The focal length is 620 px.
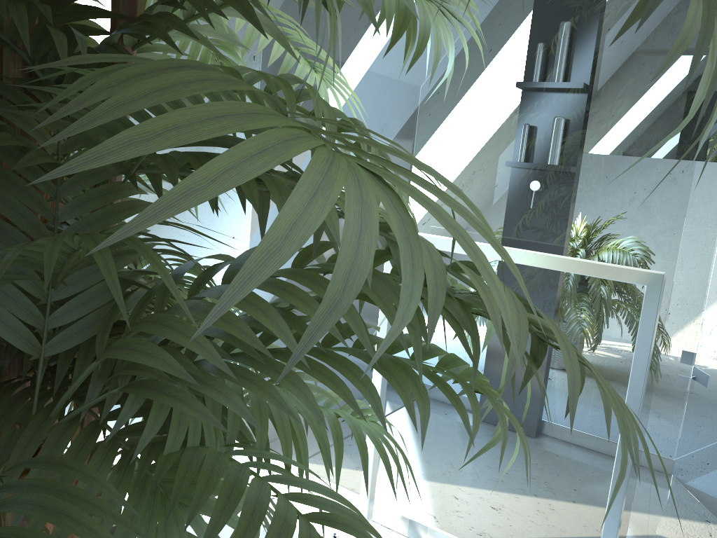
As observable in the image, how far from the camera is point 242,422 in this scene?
50 centimetres

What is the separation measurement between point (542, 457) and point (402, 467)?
41 cm

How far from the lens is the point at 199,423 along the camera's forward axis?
0.46 m

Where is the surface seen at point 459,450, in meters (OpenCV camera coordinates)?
(0.26, 0.48, 1.63)

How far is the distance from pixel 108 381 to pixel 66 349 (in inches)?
1.5

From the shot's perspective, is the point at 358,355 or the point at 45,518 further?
the point at 358,355

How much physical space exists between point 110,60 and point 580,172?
1.32m

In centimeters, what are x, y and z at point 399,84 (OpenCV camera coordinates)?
(11, -48, 163)

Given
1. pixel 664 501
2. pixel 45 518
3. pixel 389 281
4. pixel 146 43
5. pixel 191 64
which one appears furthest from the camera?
pixel 664 501

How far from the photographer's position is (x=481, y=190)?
153 centimetres

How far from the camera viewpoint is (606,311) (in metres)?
1.39

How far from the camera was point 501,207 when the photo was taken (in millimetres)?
1504

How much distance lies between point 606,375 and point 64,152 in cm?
126

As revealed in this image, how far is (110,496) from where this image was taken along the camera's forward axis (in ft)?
1.15

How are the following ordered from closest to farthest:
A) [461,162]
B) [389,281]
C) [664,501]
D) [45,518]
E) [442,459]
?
[45,518] < [389,281] < [461,162] < [442,459] < [664,501]

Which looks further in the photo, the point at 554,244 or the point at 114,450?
the point at 554,244

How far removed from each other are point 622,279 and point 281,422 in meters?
0.96

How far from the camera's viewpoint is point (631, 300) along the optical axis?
1358mm

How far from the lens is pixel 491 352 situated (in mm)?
1552

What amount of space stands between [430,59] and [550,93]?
0.33 meters

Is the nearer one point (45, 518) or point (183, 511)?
point (45, 518)

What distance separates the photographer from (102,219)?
47cm

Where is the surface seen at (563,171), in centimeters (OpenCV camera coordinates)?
(47, -22, 142)
